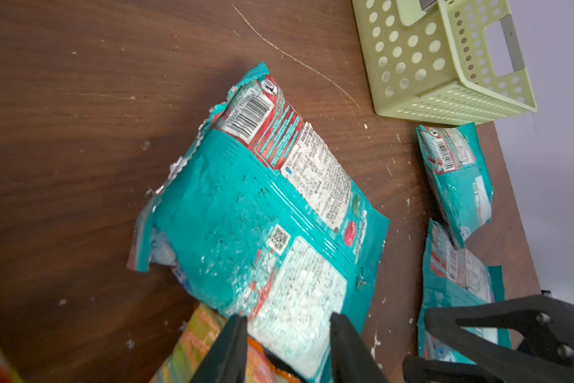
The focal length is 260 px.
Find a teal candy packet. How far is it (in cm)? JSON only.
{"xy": [259, 210], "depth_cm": 13.6}
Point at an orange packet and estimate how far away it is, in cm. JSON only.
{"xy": [195, 344], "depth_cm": 11.1}
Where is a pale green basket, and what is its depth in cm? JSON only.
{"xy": [434, 42], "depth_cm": 21.3}
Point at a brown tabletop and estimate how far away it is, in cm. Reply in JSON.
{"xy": [36, 122], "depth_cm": 11.3}
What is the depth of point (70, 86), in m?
0.123
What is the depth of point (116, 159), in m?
0.128
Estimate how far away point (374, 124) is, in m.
0.272
